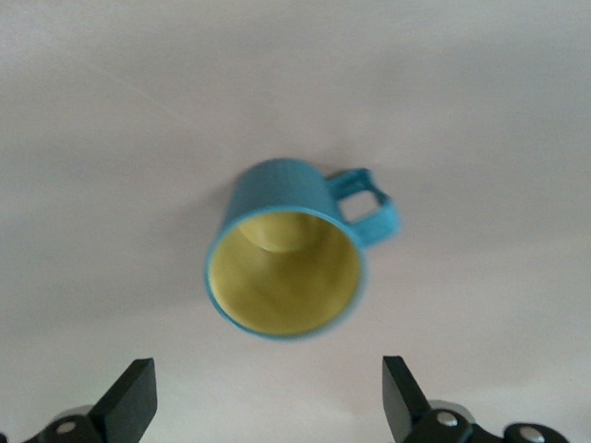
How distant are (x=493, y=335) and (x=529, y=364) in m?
0.059

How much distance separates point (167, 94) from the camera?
0.252m

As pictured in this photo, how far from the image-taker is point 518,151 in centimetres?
28.3

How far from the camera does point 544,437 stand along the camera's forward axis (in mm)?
92

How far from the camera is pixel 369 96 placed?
259 millimetres

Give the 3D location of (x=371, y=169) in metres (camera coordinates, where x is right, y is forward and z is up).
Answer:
(0.055, 0.279, 0.038)

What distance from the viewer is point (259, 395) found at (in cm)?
36.7

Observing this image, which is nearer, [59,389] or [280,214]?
[280,214]

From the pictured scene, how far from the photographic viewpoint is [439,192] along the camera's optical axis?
29.3 centimetres

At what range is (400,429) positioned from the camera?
121mm

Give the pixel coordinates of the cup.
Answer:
(287,262)

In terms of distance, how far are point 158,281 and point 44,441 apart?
0.715 ft

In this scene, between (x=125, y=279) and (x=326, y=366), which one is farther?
(x=326, y=366)

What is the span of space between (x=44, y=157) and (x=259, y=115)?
0.154m

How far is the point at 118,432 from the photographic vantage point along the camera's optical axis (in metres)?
0.118

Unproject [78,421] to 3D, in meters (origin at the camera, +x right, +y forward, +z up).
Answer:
(-0.061, 0.106, -0.056)

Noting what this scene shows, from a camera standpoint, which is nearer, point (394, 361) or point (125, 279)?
point (394, 361)

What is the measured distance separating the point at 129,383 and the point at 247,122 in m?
0.183
